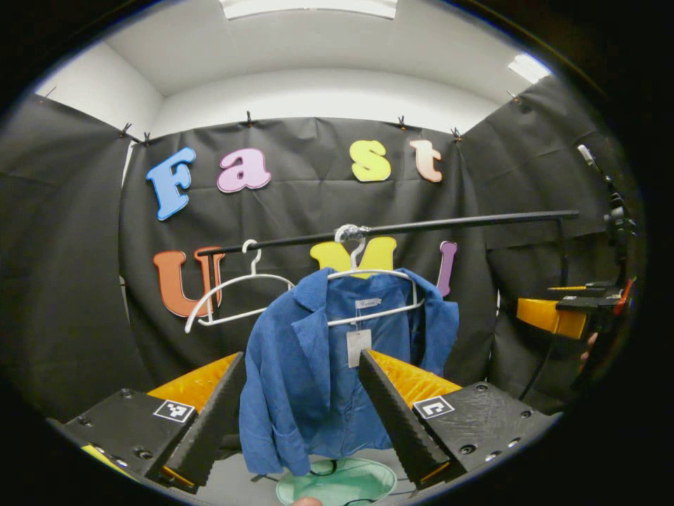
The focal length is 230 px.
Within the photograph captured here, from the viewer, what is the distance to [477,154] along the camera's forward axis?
85.6cm

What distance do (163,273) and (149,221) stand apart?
259mm

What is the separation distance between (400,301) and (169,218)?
850 mm

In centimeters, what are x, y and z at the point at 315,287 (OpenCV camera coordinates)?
(-3.2, 5.9, 34.0)

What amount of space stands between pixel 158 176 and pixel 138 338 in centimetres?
79.7

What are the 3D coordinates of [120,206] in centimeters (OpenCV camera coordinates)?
(-90.4, -23.9, 59.6)

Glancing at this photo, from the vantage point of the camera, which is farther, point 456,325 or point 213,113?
point 213,113

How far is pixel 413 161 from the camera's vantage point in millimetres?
887

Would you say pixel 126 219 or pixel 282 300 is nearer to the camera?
pixel 282 300

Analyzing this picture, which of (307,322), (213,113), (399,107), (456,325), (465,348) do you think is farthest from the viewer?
(399,107)

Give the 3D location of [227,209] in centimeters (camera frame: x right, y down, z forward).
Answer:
(-39.6, -18.4, 73.9)

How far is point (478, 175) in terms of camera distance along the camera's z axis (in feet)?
2.887

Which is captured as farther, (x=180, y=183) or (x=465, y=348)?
(x=465, y=348)

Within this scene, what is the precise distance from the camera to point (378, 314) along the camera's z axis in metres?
0.383

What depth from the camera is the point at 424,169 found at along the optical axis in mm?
889

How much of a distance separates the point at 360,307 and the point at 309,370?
15.0 cm

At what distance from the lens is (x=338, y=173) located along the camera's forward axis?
2.722 ft

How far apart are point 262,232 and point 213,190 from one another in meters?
0.286

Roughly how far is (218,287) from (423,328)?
404mm

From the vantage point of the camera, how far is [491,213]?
854mm

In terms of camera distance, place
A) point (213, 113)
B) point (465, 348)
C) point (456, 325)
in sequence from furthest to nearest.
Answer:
point (213, 113) > point (465, 348) > point (456, 325)

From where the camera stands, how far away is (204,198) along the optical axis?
2.356ft

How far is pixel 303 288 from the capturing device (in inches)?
13.12
